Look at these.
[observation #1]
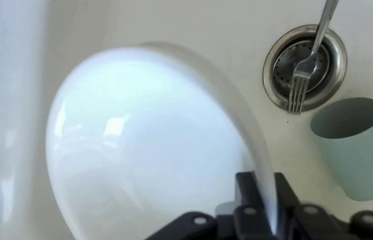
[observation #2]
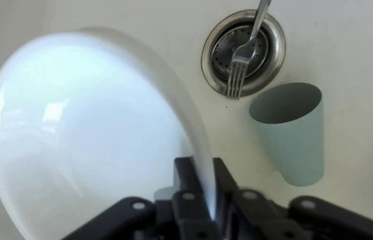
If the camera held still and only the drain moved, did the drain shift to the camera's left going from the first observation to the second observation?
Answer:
yes
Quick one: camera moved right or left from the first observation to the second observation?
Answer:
right
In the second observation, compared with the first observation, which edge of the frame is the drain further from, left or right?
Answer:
right
